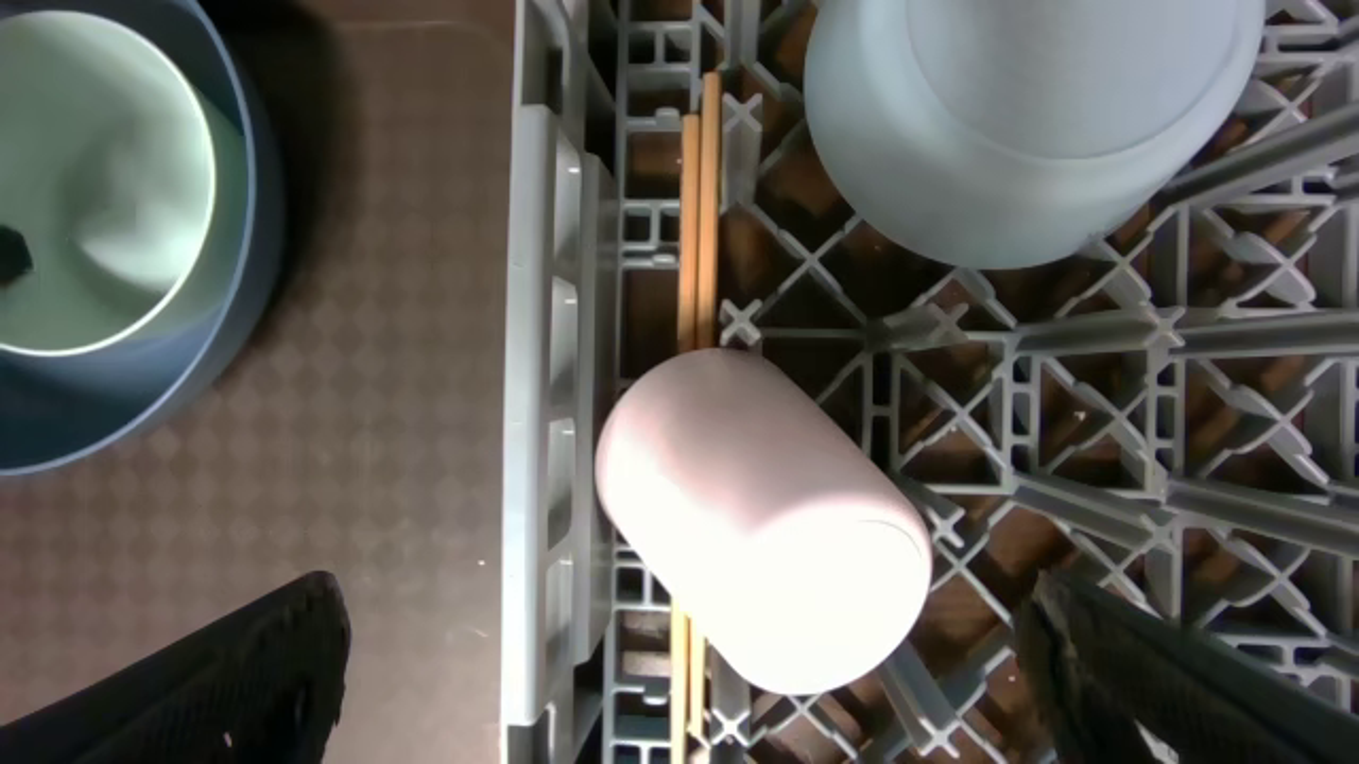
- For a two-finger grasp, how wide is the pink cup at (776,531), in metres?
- 0.060 metres.
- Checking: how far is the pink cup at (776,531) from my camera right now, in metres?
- 0.159 metres.
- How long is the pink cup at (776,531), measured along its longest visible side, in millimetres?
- 100 millimetres.
